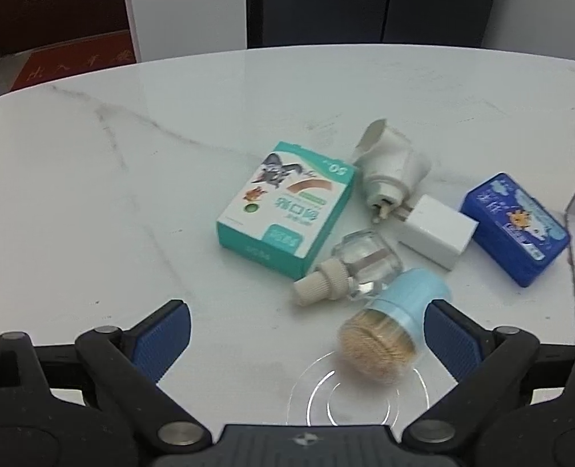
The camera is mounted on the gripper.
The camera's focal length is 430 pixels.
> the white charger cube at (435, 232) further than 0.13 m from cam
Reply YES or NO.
YES
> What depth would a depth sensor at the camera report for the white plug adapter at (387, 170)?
0.321 m
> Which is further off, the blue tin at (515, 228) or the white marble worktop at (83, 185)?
The white marble worktop
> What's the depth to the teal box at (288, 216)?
0.303 m
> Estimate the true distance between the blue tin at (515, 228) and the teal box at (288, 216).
0.177 m
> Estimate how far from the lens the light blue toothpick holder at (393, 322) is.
0.239 m
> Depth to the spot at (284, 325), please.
0.287 m
